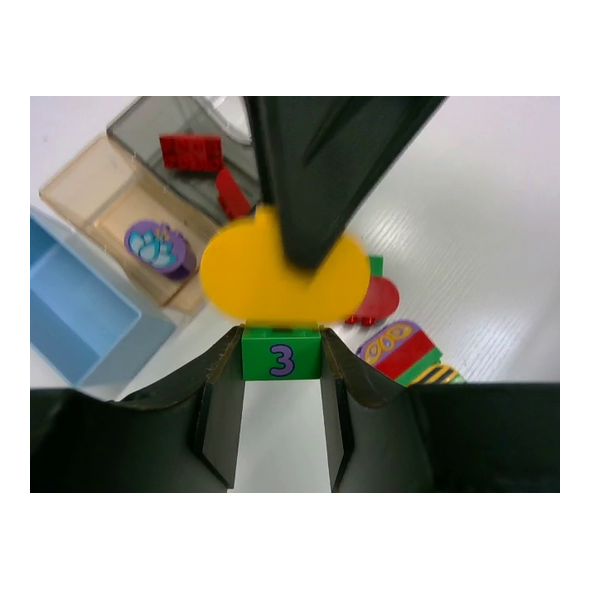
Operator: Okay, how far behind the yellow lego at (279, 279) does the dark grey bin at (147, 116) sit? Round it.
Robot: The gap is 8 in.
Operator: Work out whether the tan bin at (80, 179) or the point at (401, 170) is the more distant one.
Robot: I think the point at (401, 170).
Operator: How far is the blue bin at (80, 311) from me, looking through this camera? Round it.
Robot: I'd say 13 in.
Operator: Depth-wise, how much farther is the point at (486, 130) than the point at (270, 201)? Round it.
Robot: That's about 9 in.
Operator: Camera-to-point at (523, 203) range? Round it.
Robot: The depth is 13 in.
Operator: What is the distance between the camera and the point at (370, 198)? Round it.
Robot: It's about 13 in away.
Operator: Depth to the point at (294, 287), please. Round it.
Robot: That's 5 in.
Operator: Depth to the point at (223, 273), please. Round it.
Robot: The point at (223, 273) sits about 5 in away.
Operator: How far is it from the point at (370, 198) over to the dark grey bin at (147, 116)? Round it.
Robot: They're about 9 in apart.
